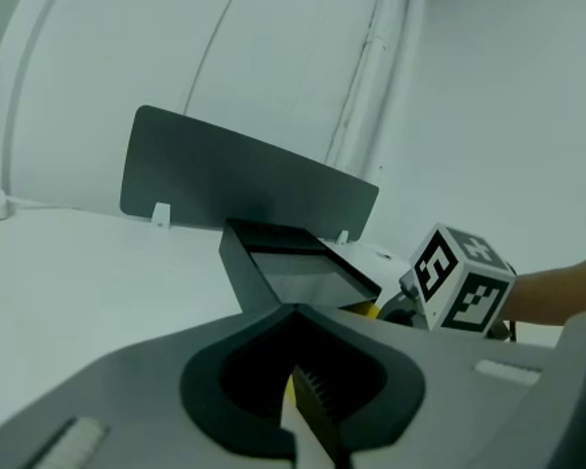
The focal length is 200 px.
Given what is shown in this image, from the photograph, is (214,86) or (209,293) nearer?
(209,293)

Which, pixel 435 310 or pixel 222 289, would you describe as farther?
pixel 222 289

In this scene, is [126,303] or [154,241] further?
[154,241]

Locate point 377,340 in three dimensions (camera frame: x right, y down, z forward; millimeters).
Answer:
(29, 37, 64)

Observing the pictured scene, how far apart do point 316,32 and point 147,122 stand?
61.5cm

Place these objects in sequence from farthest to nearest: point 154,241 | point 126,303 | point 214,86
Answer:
point 214,86, point 154,241, point 126,303

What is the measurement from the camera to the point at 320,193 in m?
0.61

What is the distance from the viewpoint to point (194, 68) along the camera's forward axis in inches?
15.13

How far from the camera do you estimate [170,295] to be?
0.860 feet

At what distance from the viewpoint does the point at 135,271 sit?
271mm

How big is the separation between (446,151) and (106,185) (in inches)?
48.76

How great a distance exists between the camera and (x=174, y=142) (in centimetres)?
35.7

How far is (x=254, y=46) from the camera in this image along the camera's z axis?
1.391ft

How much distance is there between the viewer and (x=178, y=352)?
0.176 feet

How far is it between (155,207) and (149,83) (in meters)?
0.32

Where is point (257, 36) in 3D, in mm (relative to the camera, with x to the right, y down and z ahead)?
(-105, -566, 413)

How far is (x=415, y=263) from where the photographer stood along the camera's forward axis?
0.20m

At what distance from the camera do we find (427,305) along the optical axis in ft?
0.53

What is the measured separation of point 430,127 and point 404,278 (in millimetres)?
942

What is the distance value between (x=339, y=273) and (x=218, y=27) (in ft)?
2.26

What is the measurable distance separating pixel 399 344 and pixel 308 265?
0.31 metres

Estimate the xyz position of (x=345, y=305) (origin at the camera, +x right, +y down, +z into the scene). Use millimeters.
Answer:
(75, 103, 284)

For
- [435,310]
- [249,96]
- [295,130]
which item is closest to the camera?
[435,310]
